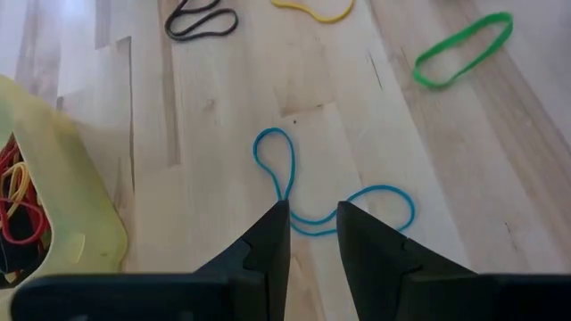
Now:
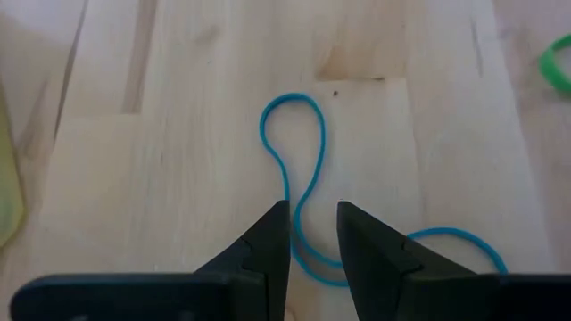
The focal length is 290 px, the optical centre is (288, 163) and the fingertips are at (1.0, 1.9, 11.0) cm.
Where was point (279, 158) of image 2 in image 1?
[270, 171]
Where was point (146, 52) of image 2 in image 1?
[175, 124]
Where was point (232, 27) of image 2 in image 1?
[224, 95]
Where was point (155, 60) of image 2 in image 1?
[182, 127]
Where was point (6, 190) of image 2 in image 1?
[117, 228]
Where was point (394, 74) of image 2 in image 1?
[328, 100]
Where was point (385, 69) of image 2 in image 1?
[322, 99]
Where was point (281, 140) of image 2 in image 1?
[268, 159]
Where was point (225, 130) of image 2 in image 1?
[233, 161]
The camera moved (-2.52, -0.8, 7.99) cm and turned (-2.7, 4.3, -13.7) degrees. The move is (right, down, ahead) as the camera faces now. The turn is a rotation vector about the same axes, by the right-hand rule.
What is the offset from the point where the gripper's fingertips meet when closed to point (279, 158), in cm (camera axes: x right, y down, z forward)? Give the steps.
Match in image 1: (270, 171)
Lens distortion: small
Without the rotation = (270, 171) rotated by (2.7, -4.3, 13.7) degrees = (248, 150)
Parallax in x = 248 - 279 = -31 px
Pixels from centre = 248 - 288 = -40 px
Depth = (focal length · move right - pixels from centre · move ahead) / parallax = (290 · (-2.52) - (-40) · 7.99) / (-31) = (-730.8 - (-319.6)) / (-31) = -411.2 / (-31) = 13.3 cm
Right of the camera = (x - centre x) · depth / focal length = (279 - 288) · 13.3 / 290 = -0.4 cm
Down from the camera = (y - centre y) · depth / focal length = (158 - 163) · 13.3 / 290 = -0.2 cm
From the fingertips = (right, down, depth) - fingertips = (-0.4, -0.2, 13.3) - (1.0, 1.9, 11.0) = (-1.4, -2.1, 2.3) cm
Between the fingers? no
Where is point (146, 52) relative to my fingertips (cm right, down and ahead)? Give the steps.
Match in image 1: (175, 124)
Lens distortion: small
Without the rotation = (175, 124) rotated by (2.7, -4.3, 13.7) degrees = (163, 79)
Parallax in y = 79 - 52 = 27 px
Pixels from centre = 79 - 163 = -84 px
Depth = (focal length · move down - pixels from centre · move ahead) / parallax = (290 · (-0.8) - (-84) · 7.99) / 27 = (-232 - (-671.16)) / 27 = 439.16 / 27 = 16.3 cm
Right of the camera = (x - centre x) · depth / focal length = (146 - 288) · 16.3 / 290 = -8.0 cm
Down from the camera = (y - centre y) · depth / focal length = (52 - 163) · 16.3 / 290 = -6.2 cm
From the fingertips = (right, down, depth) - fingertips = (-8.0, -6.2, 16.3) - (1.0, 1.9, 11.0) = (-9.0, -8.1, 5.3) cm
Between the fingers? no
